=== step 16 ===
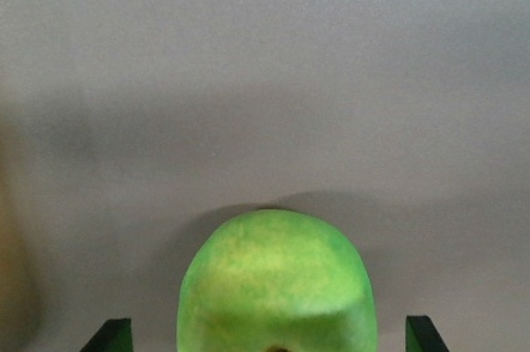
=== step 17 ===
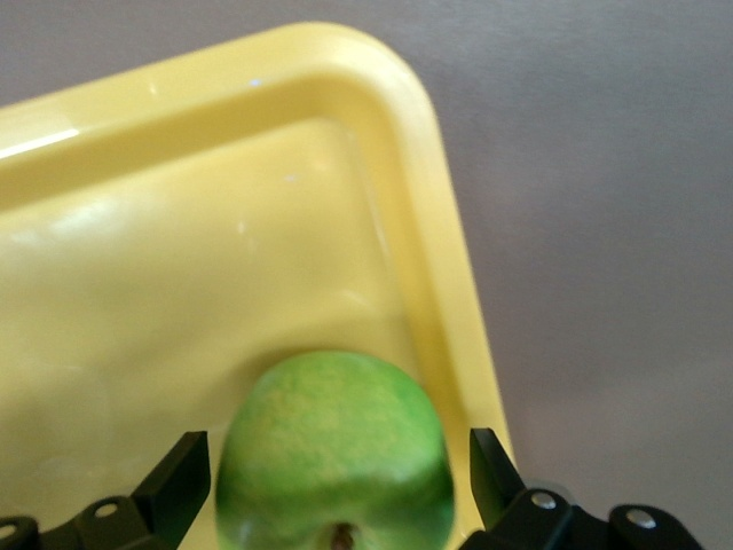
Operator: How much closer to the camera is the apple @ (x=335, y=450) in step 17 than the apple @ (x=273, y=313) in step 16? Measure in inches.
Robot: 1.2in
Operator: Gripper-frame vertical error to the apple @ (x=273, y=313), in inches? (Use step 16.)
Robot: up: 0.4in
